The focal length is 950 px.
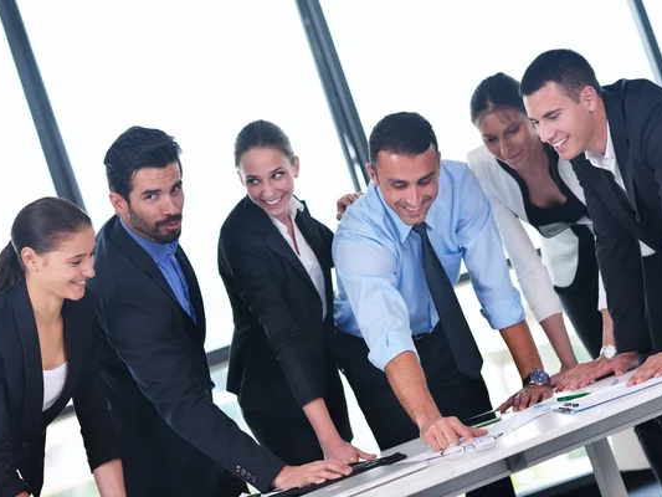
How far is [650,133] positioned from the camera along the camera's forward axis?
2.42 metres

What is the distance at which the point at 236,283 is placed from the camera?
2.87 m

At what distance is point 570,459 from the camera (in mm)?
4429

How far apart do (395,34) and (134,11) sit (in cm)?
125

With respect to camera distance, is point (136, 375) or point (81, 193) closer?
point (136, 375)

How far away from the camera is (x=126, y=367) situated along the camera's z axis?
2770mm

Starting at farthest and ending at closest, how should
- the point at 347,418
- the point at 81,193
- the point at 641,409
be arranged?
the point at 81,193 → the point at 347,418 → the point at 641,409

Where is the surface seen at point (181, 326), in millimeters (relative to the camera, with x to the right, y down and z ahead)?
(-417, 217, 2662)

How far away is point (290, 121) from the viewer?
4481 millimetres

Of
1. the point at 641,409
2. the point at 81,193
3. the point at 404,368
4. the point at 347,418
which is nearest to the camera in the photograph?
the point at 641,409

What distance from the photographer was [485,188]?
3189 mm

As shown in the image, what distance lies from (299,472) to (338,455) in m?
0.23

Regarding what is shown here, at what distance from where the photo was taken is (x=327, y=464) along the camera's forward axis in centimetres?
226

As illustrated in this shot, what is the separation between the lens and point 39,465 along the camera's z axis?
2.51 meters

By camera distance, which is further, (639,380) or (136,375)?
(136,375)

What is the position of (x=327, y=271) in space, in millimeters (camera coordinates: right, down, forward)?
(-12, 74, 3043)

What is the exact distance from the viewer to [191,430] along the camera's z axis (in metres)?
2.45

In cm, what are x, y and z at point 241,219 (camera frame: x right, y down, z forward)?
(-27, -9, 292)

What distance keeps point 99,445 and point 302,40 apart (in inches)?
101

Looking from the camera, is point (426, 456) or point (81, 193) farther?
point (81, 193)

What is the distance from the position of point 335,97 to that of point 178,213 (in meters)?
1.98

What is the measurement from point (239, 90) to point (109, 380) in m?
2.01

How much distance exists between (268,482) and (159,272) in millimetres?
667
